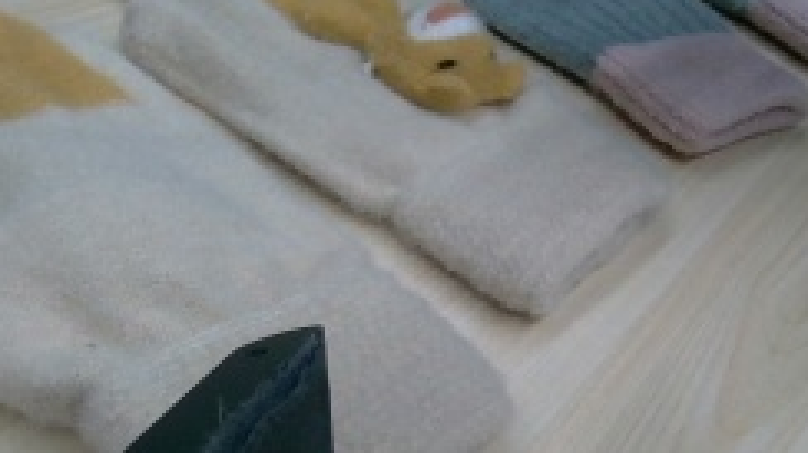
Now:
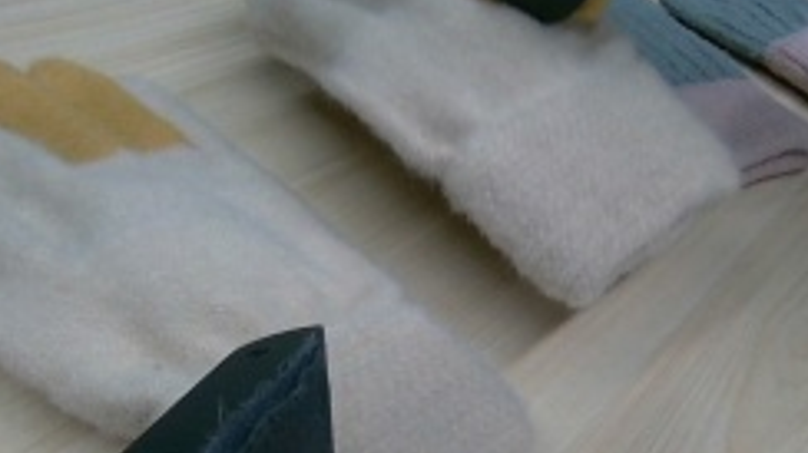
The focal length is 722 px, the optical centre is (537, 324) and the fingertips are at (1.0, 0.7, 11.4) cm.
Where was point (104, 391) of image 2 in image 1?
[29, 374]
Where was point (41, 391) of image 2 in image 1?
out of view
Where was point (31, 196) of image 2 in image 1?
out of view
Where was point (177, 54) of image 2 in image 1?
[114, 3]
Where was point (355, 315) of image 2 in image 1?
[316, 285]
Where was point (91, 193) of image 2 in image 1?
[15, 153]
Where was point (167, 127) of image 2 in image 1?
[104, 82]
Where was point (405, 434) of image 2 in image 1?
[372, 415]
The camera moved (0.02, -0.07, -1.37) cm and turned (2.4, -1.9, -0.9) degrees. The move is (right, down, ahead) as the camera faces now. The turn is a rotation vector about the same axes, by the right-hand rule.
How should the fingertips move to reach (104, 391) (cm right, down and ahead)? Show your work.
Match in image 1: (29, 374)
Lens distortion: small
Without the rotation = (29, 374) rotated by (-2.4, 1.9, 0.9) degrees = (61, 395)
Disparity in x = 61 − 104 = -43 px
Pixels from centre = 61 − 537 = -476 px
Depth = (focal length × move right − pixels from centre × move ahead) ÷ disparity = (722 × 0.02 − (-476) × (-1.37)) ÷ (-43) = (14.44 − 652.12) ÷ (-43) = -637.68 ÷ (-43) = 14.8 cm
Right of the camera = (x − centre x) × depth ÷ focal length = (104 − 537) × 14.8 ÷ 722 = -8.9 cm
Down from the camera = (y − centre y) × depth ÷ focal length = (391 − 324) × 14.8 ÷ 722 = 1.4 cm
From the fingertips = (right, down, depth) − fingertips = (-8.9, 1.4, 14.8) − (1.0, 0.7, 11.4) = (-9.9, 0.7, 3.4) cm
Would the fingertips close on that exact spot? no
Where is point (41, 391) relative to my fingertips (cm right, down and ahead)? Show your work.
Match in image 1: out of view, so can't triangulate
Depth by eye ≈ 15.0 cm
Right of the camera = (x − centre x) × depth ÷ focal length = (41 − 537) × 15.0 ÷ 722 = -10.3 cm
Down from the camera = (y − centre y) × depth ÷ focal length = (391 − 324) × 15.0 ÷ 722 = 1.4 cm
From the fingertips = (right, down, depth) − fingertips = (-10.3, 1.4, 15.0) − (1.0, 0.7, 11.4) = (-11.3, 0.7, 3.6) cm
Would the fingertips close on that exact spot? no
